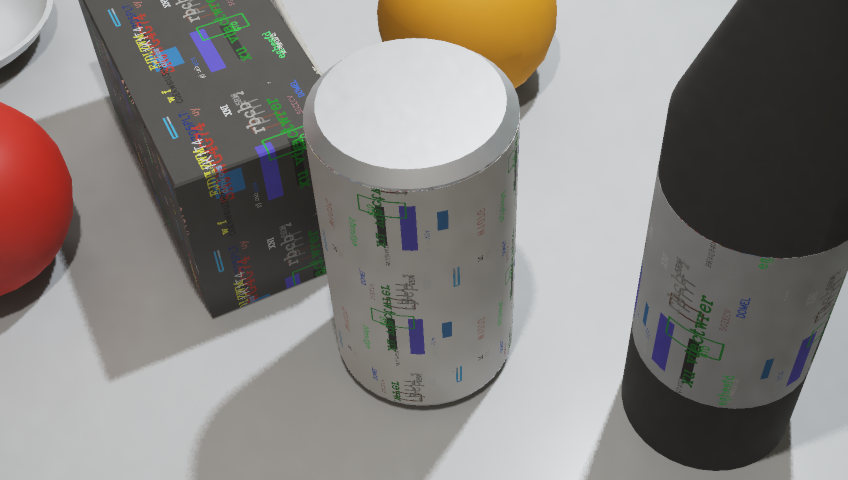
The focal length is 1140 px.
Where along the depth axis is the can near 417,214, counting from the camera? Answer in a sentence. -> The camera sees the can near 417,214 at a depth of 333 mm.
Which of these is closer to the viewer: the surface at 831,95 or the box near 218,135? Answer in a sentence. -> In the depth comparison of the surface at 831,95 and the box near 218,135, the closer one is the surface at 831,95.
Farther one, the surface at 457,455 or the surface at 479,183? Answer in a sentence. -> Measured from the camera, the farther of the surface at 457,455 and the surface at 479,183 is the surface at 457,455.
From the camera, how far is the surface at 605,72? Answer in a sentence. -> From the viewpoint of this photo, the surface at 605,72 is 531 mm away.
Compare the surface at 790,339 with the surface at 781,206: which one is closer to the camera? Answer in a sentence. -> Depth-wise, of the surface at 790,339 and the surface at 781,206, the nearer is the surface at 781,206.
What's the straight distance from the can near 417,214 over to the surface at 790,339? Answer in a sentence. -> From the can near 417,214 to the surface at 790,339 it is 117 mm.
